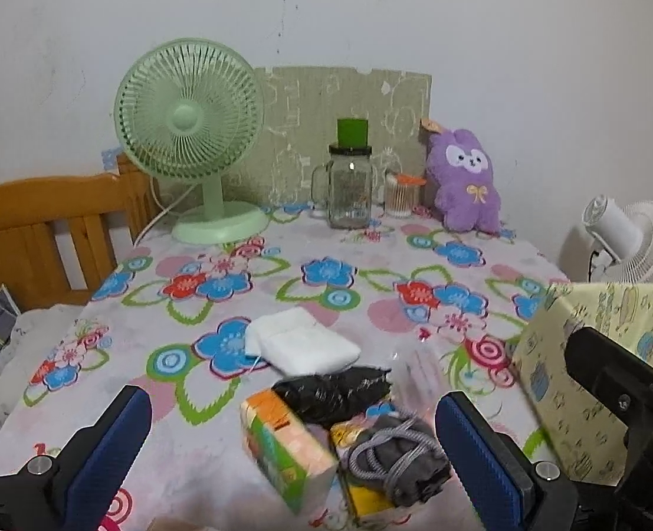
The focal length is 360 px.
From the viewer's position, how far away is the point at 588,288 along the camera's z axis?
0.890 feet

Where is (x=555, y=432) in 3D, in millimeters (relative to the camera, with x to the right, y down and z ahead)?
(190, 130, 229)

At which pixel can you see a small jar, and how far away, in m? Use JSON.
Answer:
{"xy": [403, 194], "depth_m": 0.675}

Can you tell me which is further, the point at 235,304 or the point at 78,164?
the point at 78,164

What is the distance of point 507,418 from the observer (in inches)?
10.52

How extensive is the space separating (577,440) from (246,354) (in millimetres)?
298

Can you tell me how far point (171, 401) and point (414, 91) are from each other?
2.256 feet

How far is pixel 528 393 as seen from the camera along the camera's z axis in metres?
0.284

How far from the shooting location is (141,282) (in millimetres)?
458

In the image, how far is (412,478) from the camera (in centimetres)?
16.7

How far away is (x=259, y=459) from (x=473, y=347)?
24.7cm

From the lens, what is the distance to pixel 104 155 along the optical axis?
645 mm

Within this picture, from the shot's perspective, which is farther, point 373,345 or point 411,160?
point 411,160

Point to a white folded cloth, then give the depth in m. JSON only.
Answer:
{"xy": [305, 341], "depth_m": 0.323}

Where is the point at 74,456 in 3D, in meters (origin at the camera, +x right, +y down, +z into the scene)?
(-0.059, 0.045, 0.062)

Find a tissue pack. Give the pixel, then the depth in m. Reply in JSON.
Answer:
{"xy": [284, 448], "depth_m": 0.190}

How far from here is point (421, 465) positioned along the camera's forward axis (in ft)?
0.558

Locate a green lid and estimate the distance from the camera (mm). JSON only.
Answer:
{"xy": [352, 133], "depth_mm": 571}

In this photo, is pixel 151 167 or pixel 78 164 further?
pixel 78 164

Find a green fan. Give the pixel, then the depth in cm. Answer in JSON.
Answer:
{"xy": [193, 134], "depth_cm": 45.1}

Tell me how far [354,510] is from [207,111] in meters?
0.474

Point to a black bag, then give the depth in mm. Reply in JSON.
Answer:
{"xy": [334, 391], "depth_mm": 256}

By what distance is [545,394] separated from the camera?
0.253 m
